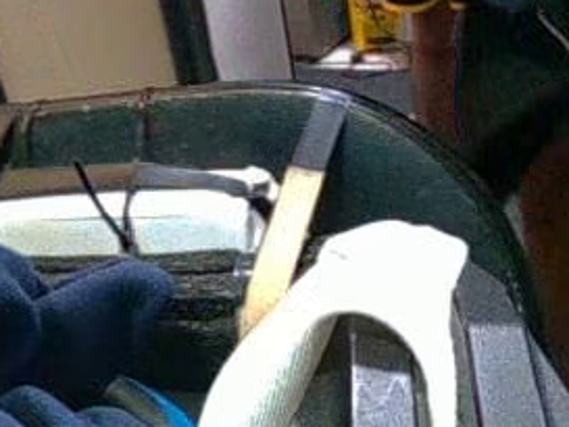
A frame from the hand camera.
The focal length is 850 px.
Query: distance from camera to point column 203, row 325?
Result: About 366 mm.
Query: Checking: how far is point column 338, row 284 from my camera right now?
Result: About 90 mm.
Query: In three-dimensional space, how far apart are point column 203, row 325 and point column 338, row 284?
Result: About 282 mm.
